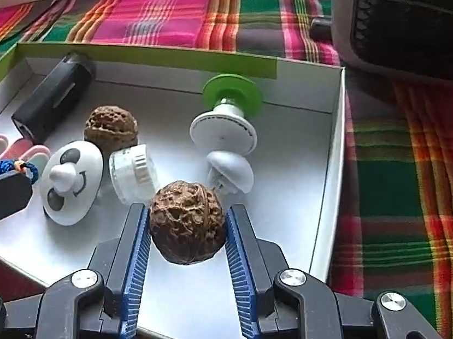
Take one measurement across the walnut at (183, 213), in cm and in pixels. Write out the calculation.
Real size ≈ 2.9 cm
Edge pixels: (172, 183), (201, 261)
Size in pixels = √((201 − 172)² + (261 − 183)²) = 83 px
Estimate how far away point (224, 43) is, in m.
0.244
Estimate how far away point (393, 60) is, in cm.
17.9
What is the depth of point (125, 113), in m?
0.178
